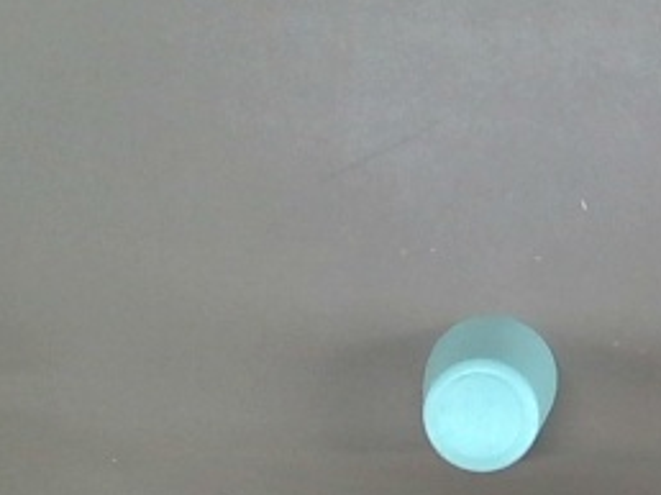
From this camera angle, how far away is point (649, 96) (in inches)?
20.72

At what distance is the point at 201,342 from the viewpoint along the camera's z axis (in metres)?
0.59

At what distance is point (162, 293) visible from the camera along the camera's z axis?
1.951ft

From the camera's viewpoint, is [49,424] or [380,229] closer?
[380,229]

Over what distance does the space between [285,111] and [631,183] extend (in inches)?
7.76

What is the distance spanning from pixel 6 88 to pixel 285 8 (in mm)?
166

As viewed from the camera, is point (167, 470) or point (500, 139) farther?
point (167, 470)

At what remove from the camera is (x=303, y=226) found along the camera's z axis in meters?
0.57

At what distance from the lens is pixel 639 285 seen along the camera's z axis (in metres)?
0.54

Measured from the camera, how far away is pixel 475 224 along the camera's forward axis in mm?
553

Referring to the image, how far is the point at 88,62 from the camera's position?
0.59 m

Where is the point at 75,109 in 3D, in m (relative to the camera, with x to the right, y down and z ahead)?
(-0.140, -0.078, 0.596)

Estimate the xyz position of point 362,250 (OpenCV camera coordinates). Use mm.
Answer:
(19, 1, 568)

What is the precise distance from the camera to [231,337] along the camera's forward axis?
1.930 feet

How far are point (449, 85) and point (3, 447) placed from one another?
0.34 m

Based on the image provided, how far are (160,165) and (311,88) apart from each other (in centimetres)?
9.7

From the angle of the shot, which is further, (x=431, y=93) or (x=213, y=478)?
(x=213, y=478)

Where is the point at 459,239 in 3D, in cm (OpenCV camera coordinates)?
(7.3, -0.4, 55.5)

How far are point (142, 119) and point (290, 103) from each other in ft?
0.28

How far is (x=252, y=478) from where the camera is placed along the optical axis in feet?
1.95

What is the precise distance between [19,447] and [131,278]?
123 millimetres
